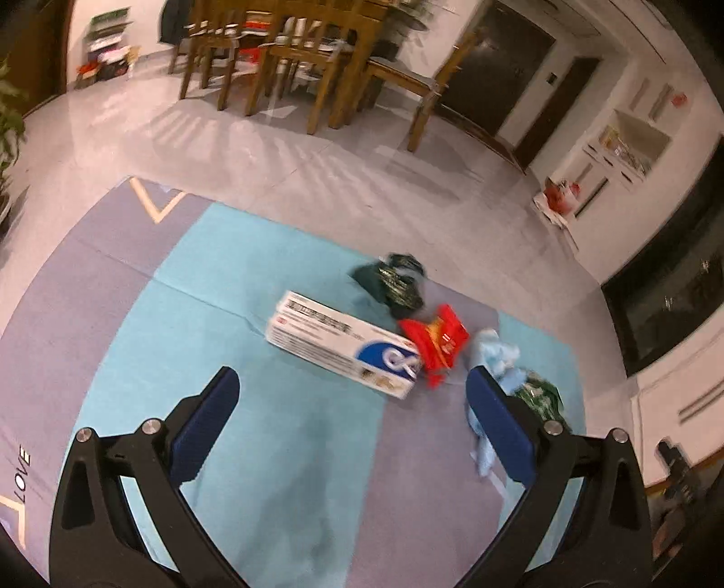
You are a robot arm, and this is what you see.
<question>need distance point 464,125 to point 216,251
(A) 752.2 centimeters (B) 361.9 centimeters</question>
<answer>(B)</answer>
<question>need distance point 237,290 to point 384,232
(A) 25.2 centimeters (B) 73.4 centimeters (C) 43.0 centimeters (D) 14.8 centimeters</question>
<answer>(B)</answer>
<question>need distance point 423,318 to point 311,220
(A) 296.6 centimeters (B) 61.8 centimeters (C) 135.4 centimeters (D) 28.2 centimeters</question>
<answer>(B)</answer>
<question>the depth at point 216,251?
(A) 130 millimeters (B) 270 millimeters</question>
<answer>(B)</answer>
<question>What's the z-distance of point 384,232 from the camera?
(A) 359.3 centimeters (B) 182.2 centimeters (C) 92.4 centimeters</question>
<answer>(C)</answer>
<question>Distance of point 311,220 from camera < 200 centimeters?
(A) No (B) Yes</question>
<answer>(B)</answer>
